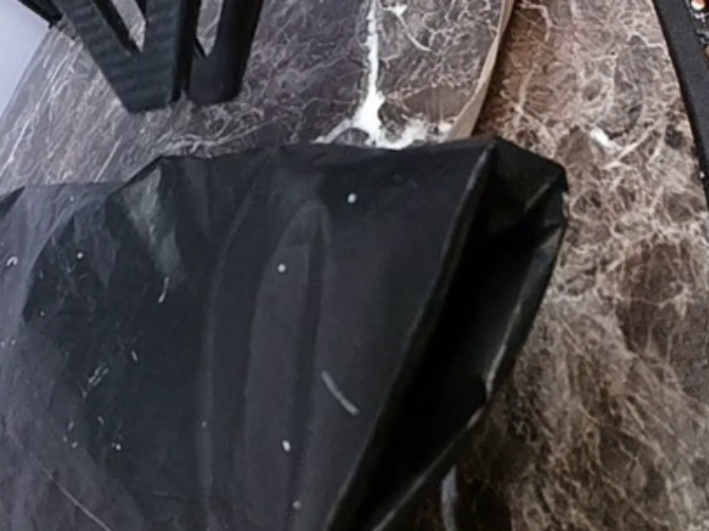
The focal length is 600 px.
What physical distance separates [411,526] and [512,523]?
2.7 centimetres

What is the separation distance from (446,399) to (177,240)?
0.283 ft

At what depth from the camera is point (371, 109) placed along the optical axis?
223 millimetres

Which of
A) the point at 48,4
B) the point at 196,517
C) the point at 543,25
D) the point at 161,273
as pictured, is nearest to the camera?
the point at 196,517

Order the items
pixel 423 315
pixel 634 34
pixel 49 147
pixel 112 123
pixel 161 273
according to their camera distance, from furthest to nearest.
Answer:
pixel 49 147, pixel 112 123, pixel 634 34, pixel 161 273, pixel 423 315

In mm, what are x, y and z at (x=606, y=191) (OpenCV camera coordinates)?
(69, -20, 153)

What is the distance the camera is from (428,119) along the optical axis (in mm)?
203

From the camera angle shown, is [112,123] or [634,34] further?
[112,123]

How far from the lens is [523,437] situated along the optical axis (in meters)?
0.137

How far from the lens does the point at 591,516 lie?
0.391 feet

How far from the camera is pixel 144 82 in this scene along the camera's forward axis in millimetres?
131

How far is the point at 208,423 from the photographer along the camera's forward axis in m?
0.116

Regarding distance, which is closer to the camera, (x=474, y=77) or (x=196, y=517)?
(x=196, y=517)

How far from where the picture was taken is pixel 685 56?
153 millimetres

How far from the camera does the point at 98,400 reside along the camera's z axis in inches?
5.46

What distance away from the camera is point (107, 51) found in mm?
129

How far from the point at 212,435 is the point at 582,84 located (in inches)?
5.73

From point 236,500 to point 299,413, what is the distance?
2.4 cm

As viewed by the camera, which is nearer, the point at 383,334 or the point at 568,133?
the point at 383,334

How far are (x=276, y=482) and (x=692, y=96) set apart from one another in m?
0.147

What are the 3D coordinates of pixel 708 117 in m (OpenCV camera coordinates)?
(0.098, -0.040, 0.142)

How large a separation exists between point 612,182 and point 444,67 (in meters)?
0.084

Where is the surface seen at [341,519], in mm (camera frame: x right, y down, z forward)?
(-1, 36, 80)
